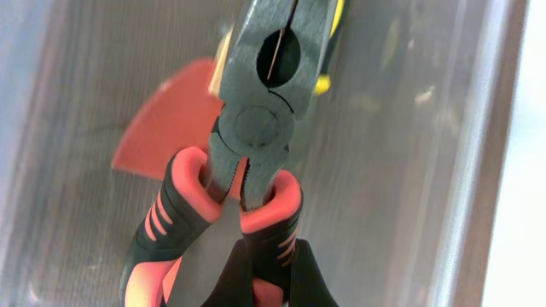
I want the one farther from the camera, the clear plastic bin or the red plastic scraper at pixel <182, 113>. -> The clear plastic bin
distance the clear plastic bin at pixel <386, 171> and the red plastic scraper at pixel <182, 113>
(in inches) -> About 6.7 inches
